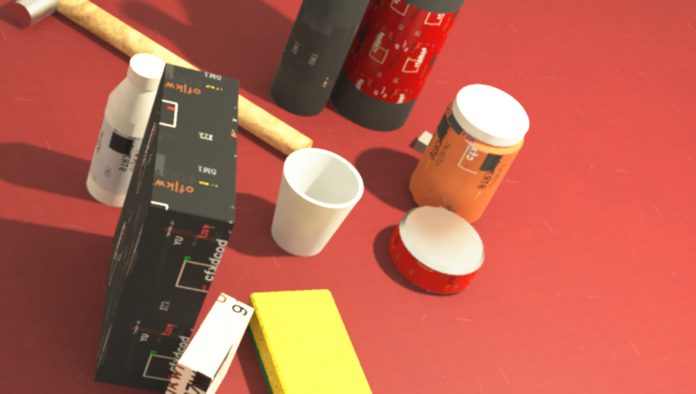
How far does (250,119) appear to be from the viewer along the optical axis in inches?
44.48

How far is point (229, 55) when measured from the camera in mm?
1225

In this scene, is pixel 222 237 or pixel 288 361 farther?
pixel 288 361

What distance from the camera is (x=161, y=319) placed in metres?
0.83

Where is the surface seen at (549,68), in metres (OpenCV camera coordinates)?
(0.245, -0.156, 1.422)

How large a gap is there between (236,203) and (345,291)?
0.13 m

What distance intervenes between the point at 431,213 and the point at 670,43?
0.64 m

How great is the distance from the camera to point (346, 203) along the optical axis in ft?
3.42

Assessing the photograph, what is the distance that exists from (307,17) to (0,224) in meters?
0.35

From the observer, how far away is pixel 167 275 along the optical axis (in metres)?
0.80

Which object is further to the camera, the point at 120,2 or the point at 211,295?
the point at 120,2

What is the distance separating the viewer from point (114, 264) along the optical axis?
0.92m

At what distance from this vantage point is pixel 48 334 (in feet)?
2.94

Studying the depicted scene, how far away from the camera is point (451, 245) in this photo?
107.3 centimetres

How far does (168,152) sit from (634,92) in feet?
2.67

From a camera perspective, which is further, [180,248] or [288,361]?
[288,361]

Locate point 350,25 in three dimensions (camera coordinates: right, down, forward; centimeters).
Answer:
(0.3, -16.5, 112.3)
